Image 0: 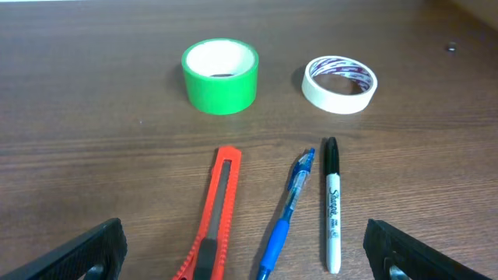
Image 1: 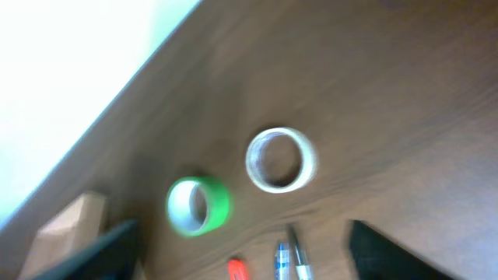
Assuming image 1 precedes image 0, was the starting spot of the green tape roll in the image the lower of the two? Yes.
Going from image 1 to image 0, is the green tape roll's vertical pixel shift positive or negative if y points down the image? Negative.
